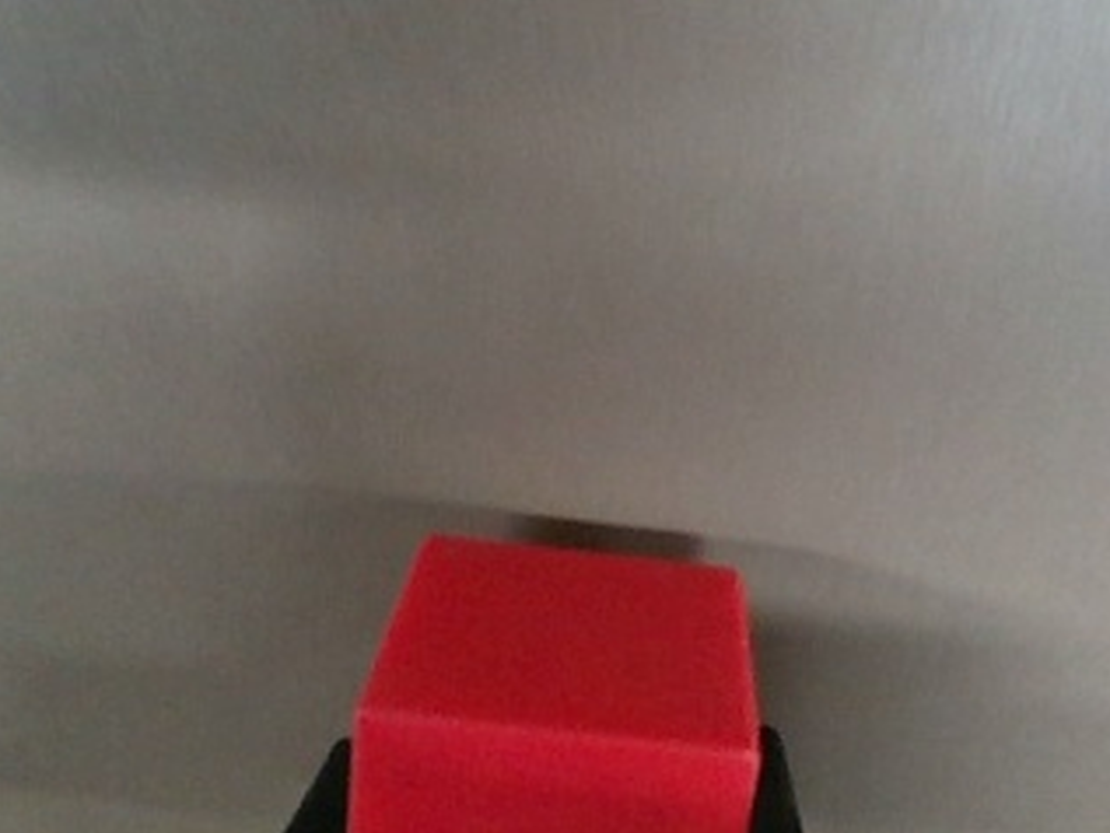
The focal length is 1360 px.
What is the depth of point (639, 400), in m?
0.14
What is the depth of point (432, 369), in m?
0.14
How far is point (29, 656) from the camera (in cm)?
15.6
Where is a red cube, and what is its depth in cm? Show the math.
Position in the image: (558, 705)
Opposite edges: (353, 776), (747, 818)
Apparent size = √((747 - 353)² + (818 - 776)²) = 396 px
Actual size ≈ 3.5 cm
Distance from the camera = focal length × actual size / apparent size = 1360 × 3.5 / 396 = 12.0 cm
